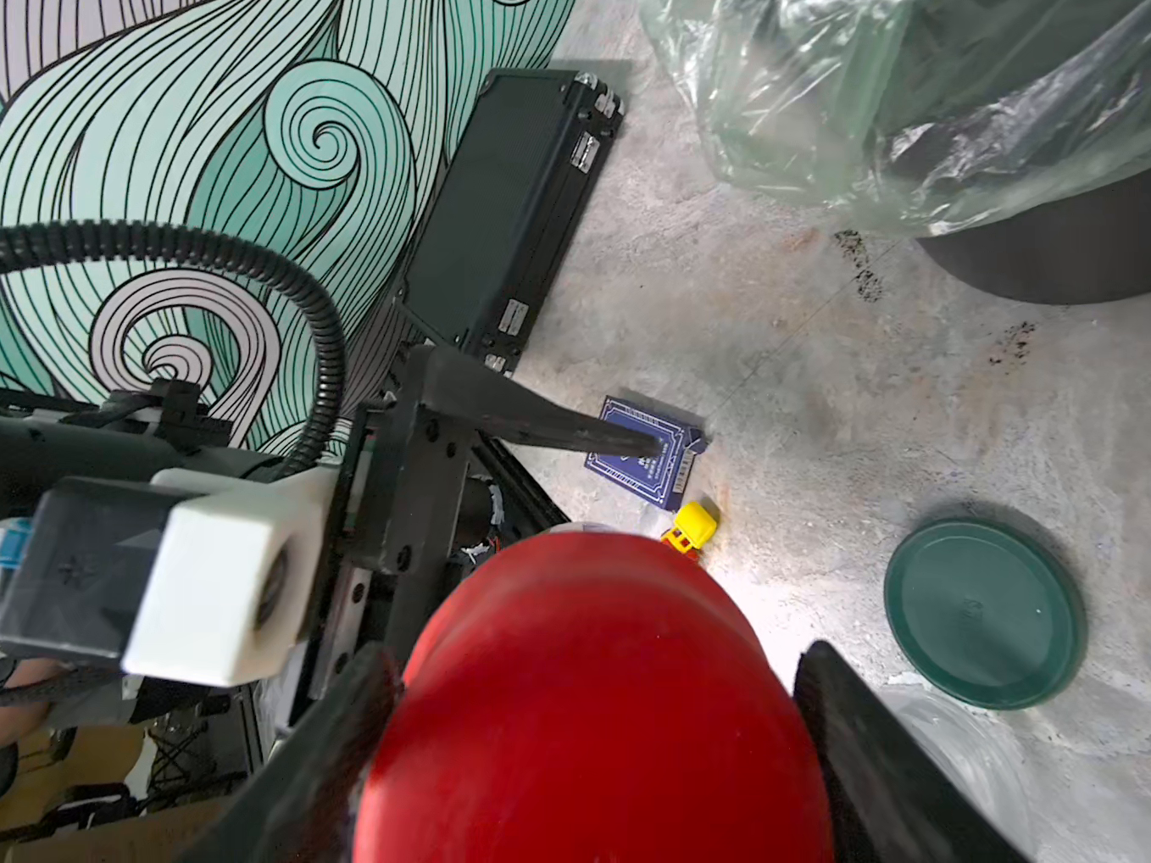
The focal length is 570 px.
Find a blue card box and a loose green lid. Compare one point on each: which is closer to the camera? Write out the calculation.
Blue card box: pixel (665, 476), depth ≈ 41.6 cm
Loose green lid: pixel (981, 611), depth ≈ 27.9 cm
Comparison: 27.9 < 41.6
Closer to the camera: loose green lid
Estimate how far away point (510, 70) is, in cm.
62.8
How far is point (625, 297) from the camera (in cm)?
51.6
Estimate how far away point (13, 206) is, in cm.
52.0
